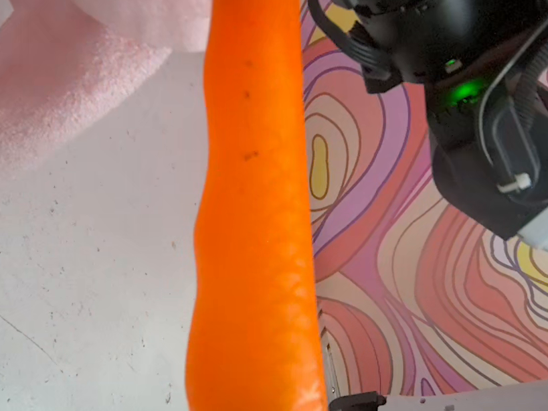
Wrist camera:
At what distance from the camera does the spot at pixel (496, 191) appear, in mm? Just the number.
232

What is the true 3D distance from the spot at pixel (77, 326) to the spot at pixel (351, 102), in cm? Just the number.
52.1

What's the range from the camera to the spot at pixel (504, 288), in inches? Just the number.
26.1

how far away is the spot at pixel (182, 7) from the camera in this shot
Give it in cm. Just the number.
15.3

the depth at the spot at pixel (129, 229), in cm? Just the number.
34.7

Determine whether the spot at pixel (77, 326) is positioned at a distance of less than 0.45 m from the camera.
Yes.

